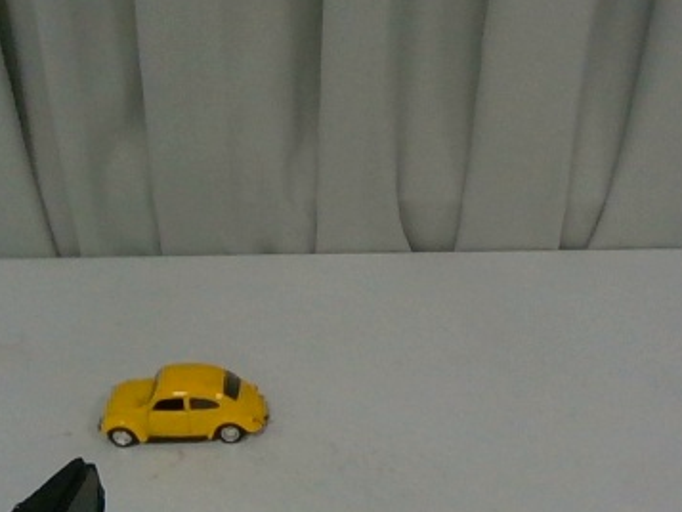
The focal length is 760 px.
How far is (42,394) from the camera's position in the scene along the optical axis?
51.9cm

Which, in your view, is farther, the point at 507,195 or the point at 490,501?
the point at 507,195

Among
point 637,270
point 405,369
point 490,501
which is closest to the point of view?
point 490,501

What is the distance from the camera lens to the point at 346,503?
43.7 cm

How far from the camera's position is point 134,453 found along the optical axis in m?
0.47

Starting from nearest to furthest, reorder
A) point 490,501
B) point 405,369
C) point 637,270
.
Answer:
point 490,501 → point 405,369 → point 637,270

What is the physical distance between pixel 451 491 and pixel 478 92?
29.8 centimetres

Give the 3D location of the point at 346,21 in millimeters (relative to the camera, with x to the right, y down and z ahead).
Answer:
(4, -162, 536)

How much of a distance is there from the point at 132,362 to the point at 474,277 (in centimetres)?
29.0

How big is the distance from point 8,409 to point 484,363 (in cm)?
33.6

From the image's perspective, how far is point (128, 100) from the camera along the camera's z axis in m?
0.57

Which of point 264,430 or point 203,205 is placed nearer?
point 264,430

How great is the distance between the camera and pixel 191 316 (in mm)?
590

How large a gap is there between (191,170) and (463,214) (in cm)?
22.7

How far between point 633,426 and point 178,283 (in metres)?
0.36

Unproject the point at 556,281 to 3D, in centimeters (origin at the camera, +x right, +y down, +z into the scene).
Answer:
(18.1, 2.2, 64.5)

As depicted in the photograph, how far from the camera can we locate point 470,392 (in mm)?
531

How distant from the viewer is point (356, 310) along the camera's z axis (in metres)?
0.60

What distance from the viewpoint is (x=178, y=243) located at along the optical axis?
0.64 metres

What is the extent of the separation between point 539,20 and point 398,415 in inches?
11.47

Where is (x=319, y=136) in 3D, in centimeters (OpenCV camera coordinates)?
(-1.6, -9.1, 59.0)

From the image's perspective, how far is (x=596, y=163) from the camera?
2.060ft

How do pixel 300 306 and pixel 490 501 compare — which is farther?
pixel 300 306
